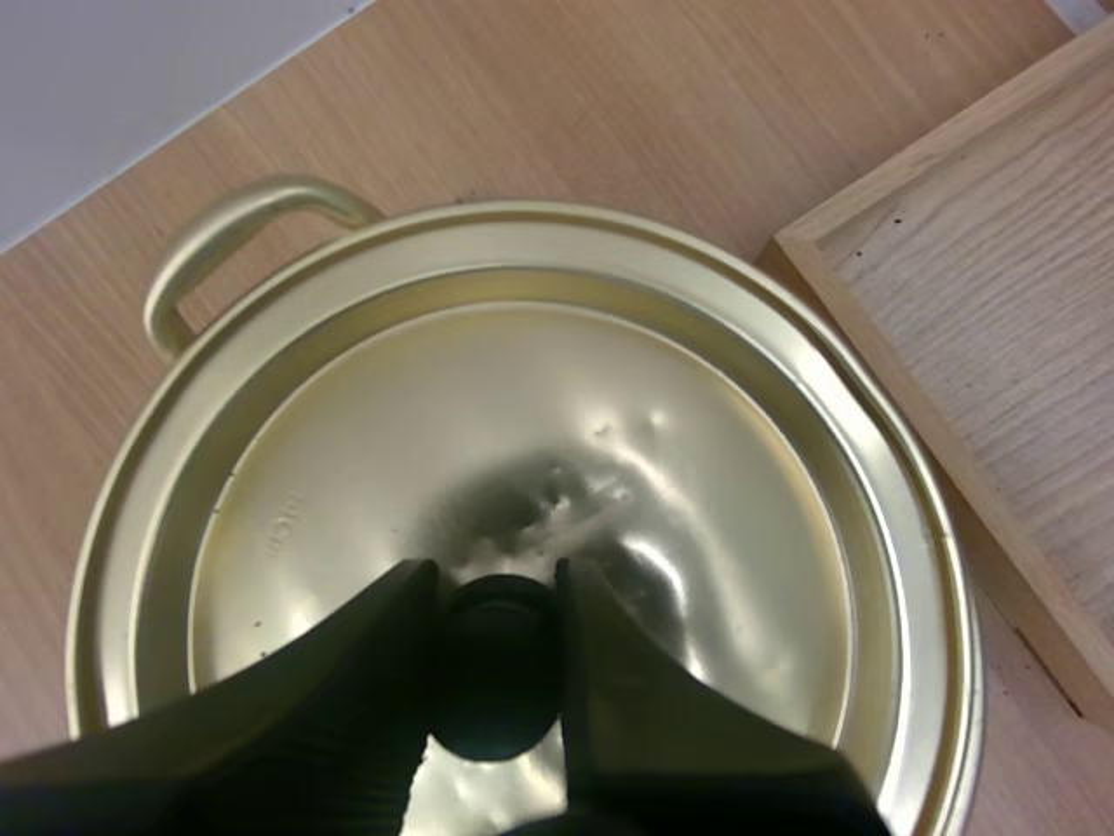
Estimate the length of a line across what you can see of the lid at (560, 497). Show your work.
True span ≈ 16.2 cm
Edges: (127, 443), (954, 547)
Span in the image = sqrt((954 - 127)^2 + (547 - 443)^2) = 834 px
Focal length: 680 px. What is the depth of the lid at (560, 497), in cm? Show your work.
Depth = focal length * true span / span in the image = 680 * 16.2 / 834 = 13.2 cm
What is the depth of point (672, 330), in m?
0.139
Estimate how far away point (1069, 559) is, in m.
0.187
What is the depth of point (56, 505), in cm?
21.9
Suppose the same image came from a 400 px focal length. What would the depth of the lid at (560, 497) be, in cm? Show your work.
Depth = focal length * true span / span in the image = 400 * 16.2 / 834 = 7.8 cm
